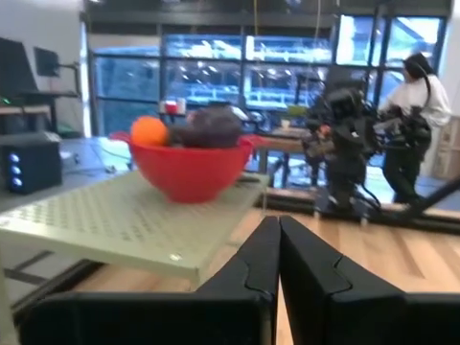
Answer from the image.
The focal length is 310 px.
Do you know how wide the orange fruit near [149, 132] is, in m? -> 0.04 m
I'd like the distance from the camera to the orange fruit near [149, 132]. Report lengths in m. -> 0.35 m
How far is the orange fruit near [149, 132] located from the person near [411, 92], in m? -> 2.64 m
